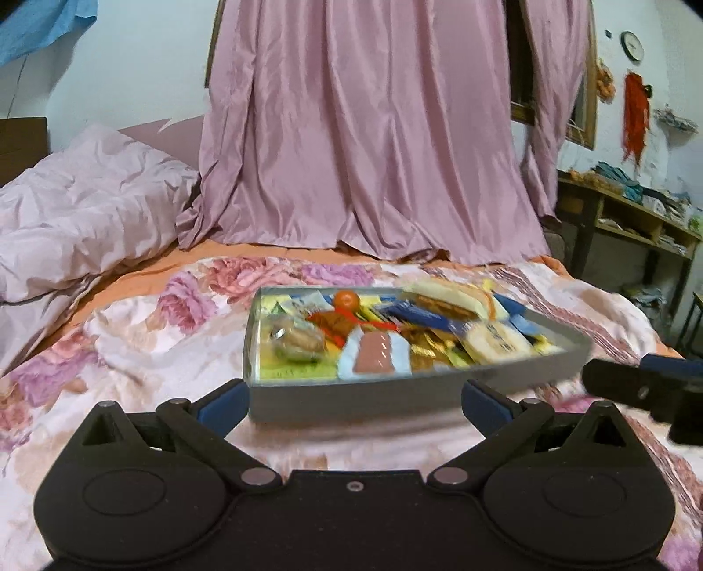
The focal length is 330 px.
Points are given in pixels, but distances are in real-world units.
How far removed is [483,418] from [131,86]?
1.600 metres

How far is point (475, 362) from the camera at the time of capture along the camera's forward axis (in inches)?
12.07

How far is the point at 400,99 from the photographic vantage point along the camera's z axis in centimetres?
86.5

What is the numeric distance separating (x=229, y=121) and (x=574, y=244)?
1.315 metres

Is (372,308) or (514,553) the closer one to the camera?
(514,553)

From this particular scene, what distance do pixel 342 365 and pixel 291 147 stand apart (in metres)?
0.815

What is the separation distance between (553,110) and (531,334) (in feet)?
3.935

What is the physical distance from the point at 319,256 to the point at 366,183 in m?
0.238

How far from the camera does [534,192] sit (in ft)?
3.462

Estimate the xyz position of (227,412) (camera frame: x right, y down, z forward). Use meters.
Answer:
(-0.048, 0.041, 0.112)

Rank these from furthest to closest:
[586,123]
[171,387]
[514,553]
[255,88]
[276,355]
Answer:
[586,123] > [255,88] > [276,355] > [171,387] > [514,553]

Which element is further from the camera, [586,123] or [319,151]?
[586,123]

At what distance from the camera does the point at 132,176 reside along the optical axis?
32.35 inches

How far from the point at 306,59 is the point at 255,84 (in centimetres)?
17.7

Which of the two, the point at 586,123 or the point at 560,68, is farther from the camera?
the point at 586,123

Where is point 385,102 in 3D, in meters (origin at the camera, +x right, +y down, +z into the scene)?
(0.089, -0.593, 0.841)

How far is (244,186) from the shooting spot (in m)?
0.921

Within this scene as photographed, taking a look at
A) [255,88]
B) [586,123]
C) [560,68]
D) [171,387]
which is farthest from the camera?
[586,123]

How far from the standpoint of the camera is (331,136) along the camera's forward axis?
894 millimetres

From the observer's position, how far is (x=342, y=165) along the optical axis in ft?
2.945

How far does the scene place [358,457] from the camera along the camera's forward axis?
0.942 ft

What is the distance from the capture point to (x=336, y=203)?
922 mm

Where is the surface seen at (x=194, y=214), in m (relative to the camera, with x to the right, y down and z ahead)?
(-0.458, -0.253, 0.836)
